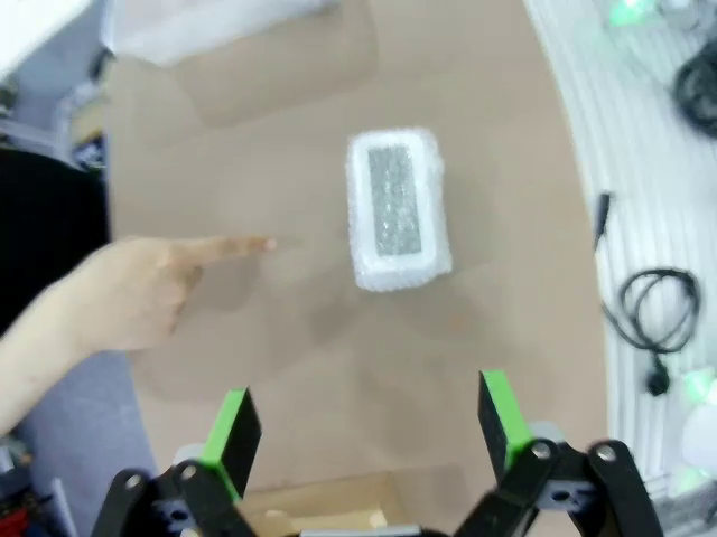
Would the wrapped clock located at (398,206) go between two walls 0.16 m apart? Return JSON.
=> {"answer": true}
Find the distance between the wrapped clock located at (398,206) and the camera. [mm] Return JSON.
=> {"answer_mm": 366}
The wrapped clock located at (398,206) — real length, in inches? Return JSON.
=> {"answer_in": 6.0}
